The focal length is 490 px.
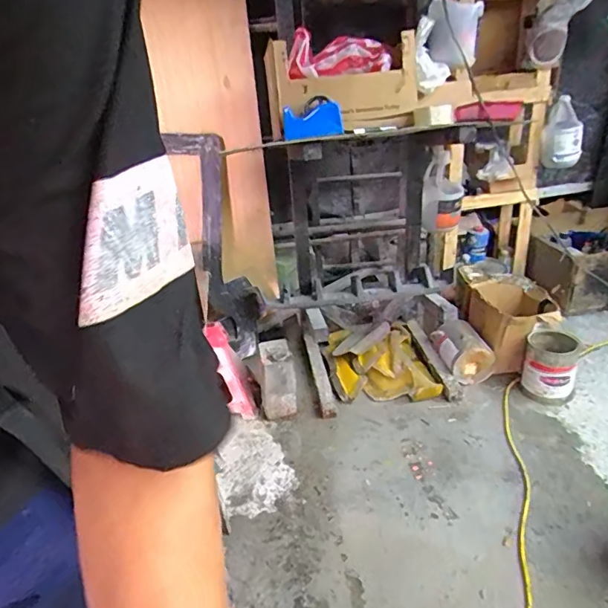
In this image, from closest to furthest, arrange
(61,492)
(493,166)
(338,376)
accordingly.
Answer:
(61,492), (338,376), (493,166)

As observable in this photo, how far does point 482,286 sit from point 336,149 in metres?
0.97

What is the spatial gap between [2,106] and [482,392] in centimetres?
183.8

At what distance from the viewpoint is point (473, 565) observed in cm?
119.5

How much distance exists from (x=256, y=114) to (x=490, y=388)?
1416 mm

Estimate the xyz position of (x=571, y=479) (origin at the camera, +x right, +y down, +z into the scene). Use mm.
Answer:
(787, 515, 1432)

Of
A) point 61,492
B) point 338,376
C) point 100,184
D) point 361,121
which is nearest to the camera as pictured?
point 100,184

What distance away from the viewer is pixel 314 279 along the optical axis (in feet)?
6.74

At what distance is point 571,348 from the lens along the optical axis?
5.626 ft

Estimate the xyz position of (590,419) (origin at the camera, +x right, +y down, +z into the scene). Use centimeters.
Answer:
(95.3, 38.4, 161.8)

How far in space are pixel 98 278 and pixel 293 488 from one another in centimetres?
136.0

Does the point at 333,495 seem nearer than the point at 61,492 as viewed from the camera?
No

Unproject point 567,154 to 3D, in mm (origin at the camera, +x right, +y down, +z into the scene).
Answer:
(1282, -729, 2366)

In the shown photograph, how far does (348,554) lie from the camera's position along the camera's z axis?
1.25 m

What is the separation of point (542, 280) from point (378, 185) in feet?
3.15

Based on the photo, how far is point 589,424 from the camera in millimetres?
1614

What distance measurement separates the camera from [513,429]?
163.1 centimetres

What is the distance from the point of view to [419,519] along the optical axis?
51.71 inches

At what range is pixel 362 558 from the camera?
4.061ft

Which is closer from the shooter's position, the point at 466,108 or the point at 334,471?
the point at 334,471

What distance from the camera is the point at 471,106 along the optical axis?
164.3cm

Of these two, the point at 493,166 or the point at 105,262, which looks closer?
the point at 105,262

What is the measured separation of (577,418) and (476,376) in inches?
13.79
